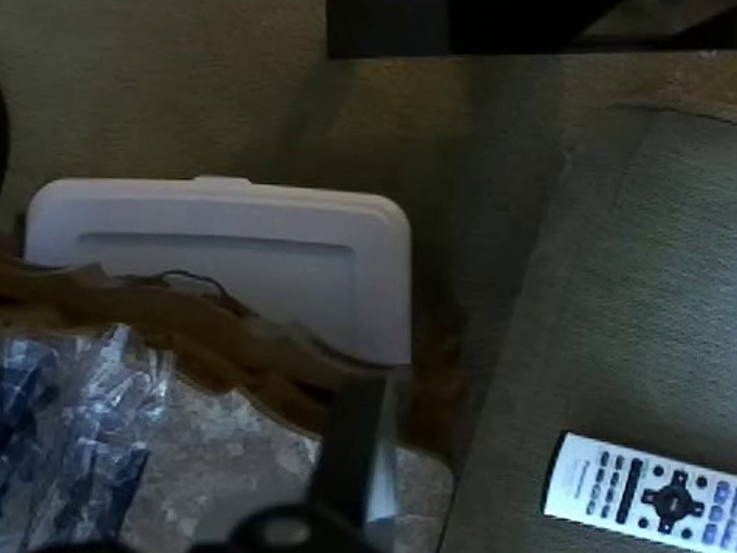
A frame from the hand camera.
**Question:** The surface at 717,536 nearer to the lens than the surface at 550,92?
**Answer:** yes

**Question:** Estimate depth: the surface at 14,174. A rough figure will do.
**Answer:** The depth is 1.5 m.

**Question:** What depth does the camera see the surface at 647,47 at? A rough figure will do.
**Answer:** It's 1.3 m away.

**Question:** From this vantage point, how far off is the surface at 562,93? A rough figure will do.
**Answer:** The surface at 562,93 sits about 1.4 m away.

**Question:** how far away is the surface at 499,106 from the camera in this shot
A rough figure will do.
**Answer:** I'd say 1.4 m.

